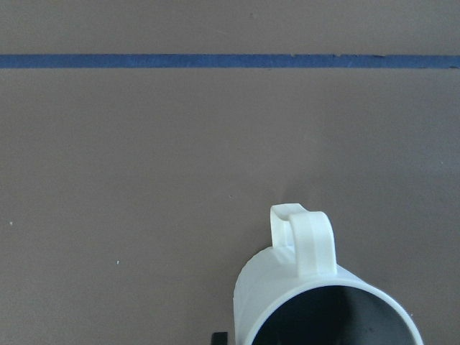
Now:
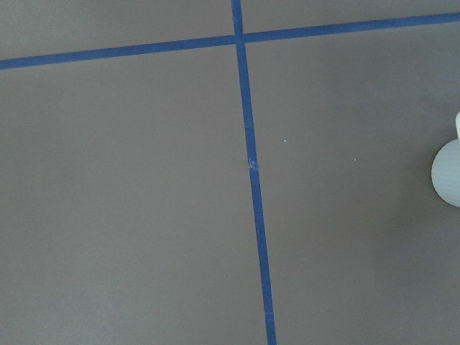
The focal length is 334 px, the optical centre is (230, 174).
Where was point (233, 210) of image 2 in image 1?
out of view
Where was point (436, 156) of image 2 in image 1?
[243, 268]
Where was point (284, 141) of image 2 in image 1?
[12, 221]
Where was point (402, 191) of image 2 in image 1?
[190, 317]
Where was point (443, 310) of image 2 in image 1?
out of view
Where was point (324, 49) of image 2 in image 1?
[86, 89]
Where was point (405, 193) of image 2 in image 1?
[193, 321]
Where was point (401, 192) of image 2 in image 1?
[188, 318]
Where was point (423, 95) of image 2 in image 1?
[233, 173]
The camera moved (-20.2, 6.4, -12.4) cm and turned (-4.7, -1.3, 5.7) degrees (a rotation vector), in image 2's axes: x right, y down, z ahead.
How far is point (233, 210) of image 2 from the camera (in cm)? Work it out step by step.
Same point in image 1: out of view, so can't triangulate
Depth ≈ 36.5 cm
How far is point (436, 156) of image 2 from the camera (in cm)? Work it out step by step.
Same point in image 1: (243, 268)
Lens distortion: small
With the camera's turn undone = (243, 268) rotated by (4.7, 1.3, -5.7) degrees = (258, 237)
Parallax in x = 258 − 436 = -178 px
Pixels from centre = 258 − 230 = 28 px
Depth = (focal length × move right − pixels from centre × move ahead) ÷ parallax = (334 × (-20.2) − 28 × (-12.4)) ÷ (-178) = (-6746.8 − (-347.2)) ÷ (-178) = -6399.6 ÷ (-178) = 36.0 cm
